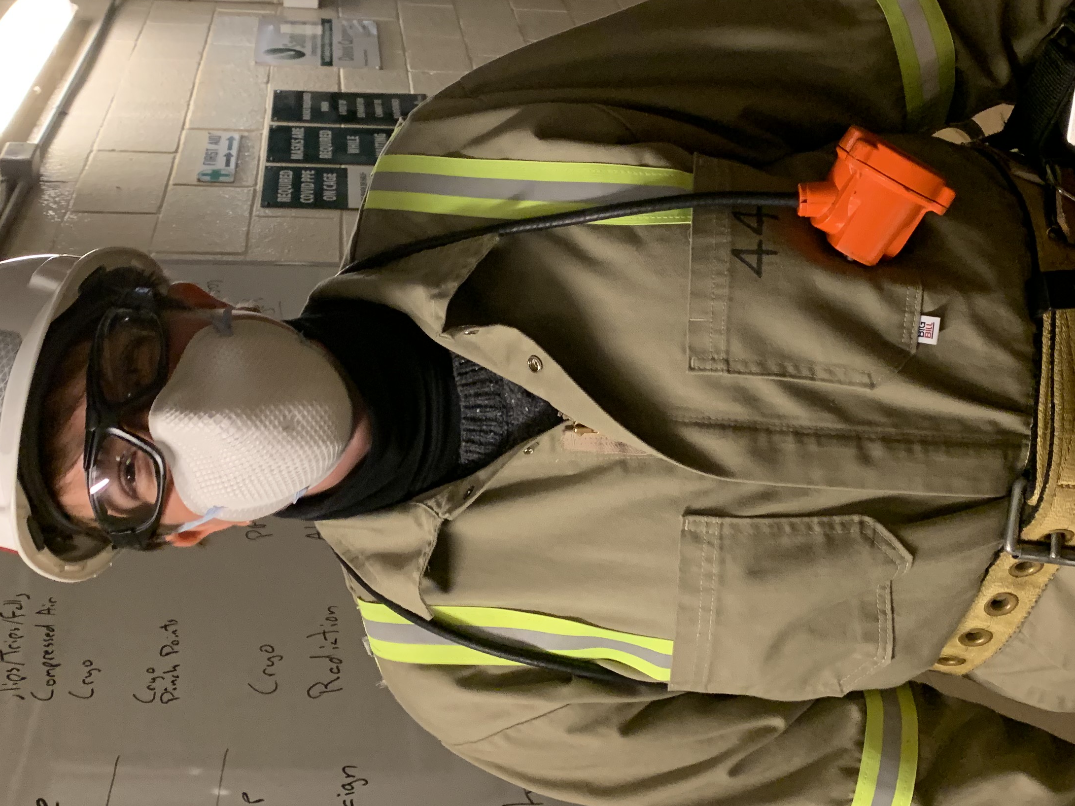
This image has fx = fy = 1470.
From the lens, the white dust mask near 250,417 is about 109.1 cm away.
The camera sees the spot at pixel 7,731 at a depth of 155.7 cm.
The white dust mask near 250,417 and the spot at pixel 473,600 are 23.0 cm apart.
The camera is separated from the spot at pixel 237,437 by 108.8 cm.
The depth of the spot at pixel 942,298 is 106.5 cm.
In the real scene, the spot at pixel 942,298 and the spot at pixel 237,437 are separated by 52.5 cm, point to point.
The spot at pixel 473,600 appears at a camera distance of 116.7 cm.
